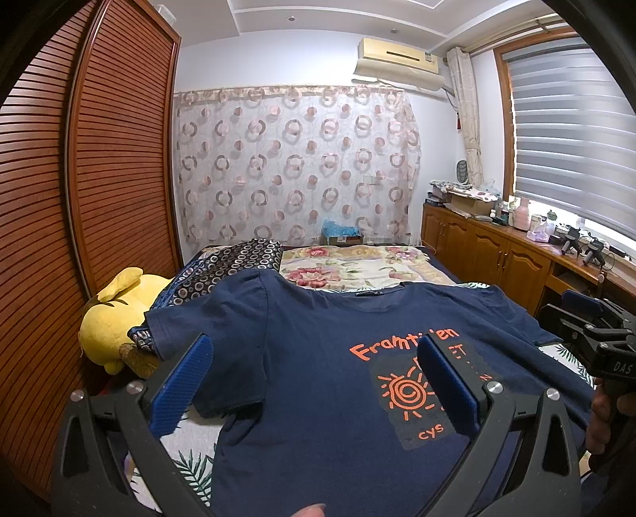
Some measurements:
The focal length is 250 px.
depth at the patterned pillow @ column 237, row 262: 421 millimetres.
sensor-to-spot at pixel column 488, row 196 distance: 1558 millimetres.
the navy T-shirt @ column 318, row 357/the yellow plush toy @ column 115, row 318 closer to camera: The navy T-shirt.
the spot at pixel column 332, row 242 z distance from camera: 2031 millimetres.
nearer to lens (the spot at pixel column 380, row 282 / the spot at pixel column 190, row 95): The spot at pixel column 380, row 282.
lens-to-spot at pixel column 410, row 209 distance: 2236 millimetres.
the spot at pixel column 207, row 440 or the spot at pixel column 253, row 241 in front: The spot at pixel column 207, row 440.
